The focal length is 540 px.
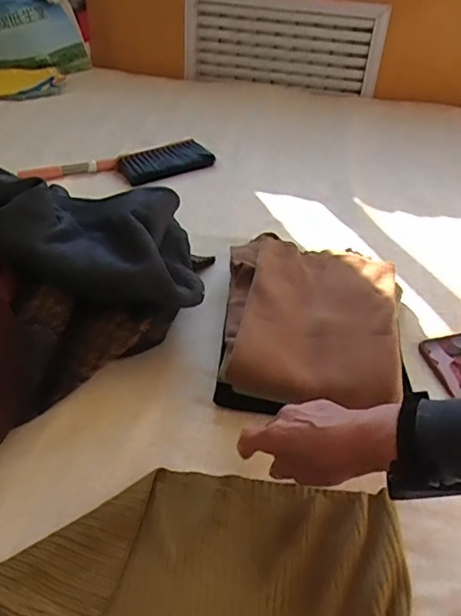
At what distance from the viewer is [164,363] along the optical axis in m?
0.697

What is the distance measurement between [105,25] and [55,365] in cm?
121.2

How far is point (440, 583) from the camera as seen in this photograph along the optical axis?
20.31 inches

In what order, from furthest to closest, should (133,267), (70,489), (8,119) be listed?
(8,119), (133,267), (70,489)

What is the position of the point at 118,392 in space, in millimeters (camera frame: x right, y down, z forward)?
(-135, 102, 652)

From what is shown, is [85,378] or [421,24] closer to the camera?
[85,378]

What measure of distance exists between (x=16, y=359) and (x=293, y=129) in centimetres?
88.5

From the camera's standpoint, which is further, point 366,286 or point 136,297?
point 366,286

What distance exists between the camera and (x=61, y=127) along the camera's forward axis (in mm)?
1161

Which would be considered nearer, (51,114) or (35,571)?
(35,571)

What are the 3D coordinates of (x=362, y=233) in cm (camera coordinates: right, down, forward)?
(23.5, -13.3, 95.2)

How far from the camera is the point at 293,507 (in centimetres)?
55.6

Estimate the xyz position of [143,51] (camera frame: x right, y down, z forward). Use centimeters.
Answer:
(-24.9, -73.3, 151.5)

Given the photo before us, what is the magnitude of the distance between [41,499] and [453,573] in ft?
1.347

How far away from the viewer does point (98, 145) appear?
1.136 m

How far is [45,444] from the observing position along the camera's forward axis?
0.593 metres

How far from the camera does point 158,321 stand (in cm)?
66.8

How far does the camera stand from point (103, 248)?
652 mm

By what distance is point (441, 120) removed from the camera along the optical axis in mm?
1187

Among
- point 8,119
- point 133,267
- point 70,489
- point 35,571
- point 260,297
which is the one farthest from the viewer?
point 8,119

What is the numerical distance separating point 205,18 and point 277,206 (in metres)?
0.715

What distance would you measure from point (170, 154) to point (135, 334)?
21.12 inches

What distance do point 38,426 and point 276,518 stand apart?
27.9cm
